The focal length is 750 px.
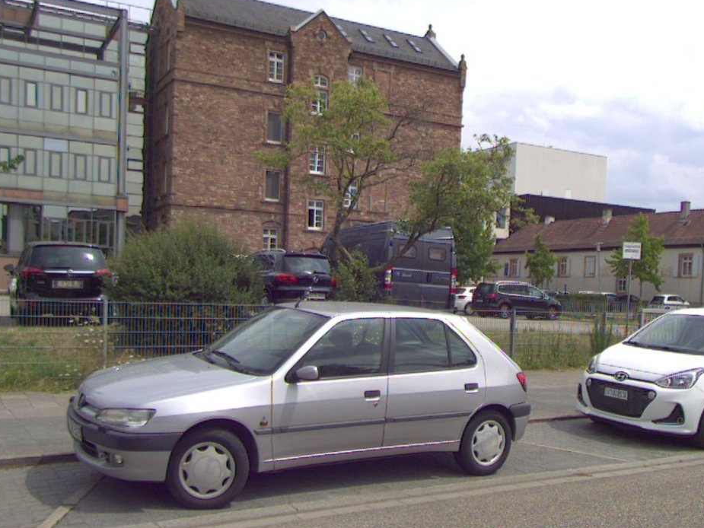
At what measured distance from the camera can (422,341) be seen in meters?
7.13

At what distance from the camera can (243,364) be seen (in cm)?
562

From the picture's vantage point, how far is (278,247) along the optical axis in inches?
2051

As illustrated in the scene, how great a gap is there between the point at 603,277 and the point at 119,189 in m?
45.2

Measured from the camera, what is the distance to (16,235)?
145 ft

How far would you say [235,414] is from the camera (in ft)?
17.9

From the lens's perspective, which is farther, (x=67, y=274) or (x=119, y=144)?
(x=119, y=144)

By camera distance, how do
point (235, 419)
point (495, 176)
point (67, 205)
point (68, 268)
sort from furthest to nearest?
1. point (67, 205)
2. point (495, 176)
3. point (68, 268)
4. point (235, 419)

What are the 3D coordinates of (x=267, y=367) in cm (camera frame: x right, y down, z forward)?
(-64, 75, 561)

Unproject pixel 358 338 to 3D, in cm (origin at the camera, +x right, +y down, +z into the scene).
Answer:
(6, 61, 632)

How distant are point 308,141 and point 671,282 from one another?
191 feet

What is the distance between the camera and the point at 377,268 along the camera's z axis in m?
17.5

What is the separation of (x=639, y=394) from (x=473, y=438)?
9.06ft

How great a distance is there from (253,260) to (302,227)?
3897cm

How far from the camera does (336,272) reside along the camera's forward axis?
14755 millimetres

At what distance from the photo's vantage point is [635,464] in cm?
696

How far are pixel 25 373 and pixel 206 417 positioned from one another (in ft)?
18.5

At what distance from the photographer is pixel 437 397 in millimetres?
6310

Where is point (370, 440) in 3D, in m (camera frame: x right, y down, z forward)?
(0.15, 1.40, 6.07)

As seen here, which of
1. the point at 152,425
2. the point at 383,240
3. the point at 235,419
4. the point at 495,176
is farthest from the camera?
the point at 383,240

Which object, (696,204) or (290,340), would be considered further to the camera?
(696,204)

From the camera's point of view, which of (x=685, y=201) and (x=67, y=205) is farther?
(x=685, y=201)

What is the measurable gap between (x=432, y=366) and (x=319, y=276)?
1086cm
